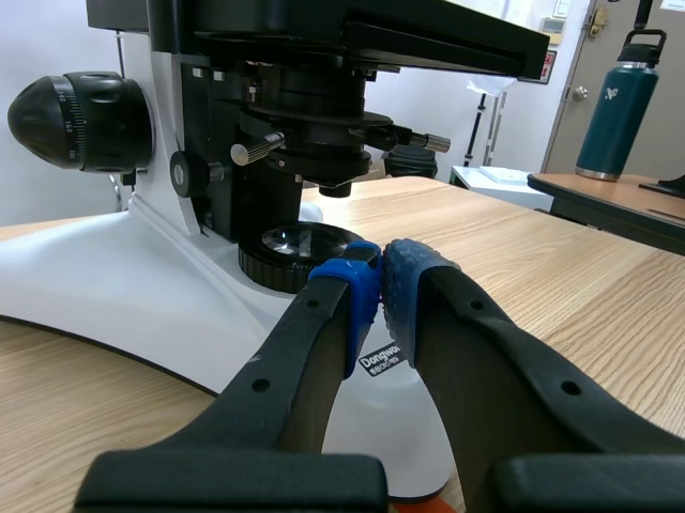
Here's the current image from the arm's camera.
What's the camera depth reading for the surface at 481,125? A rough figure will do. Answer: 2.16 m
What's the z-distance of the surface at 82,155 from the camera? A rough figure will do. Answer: 0.22 m
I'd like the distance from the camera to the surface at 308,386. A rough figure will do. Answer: 0.08 m
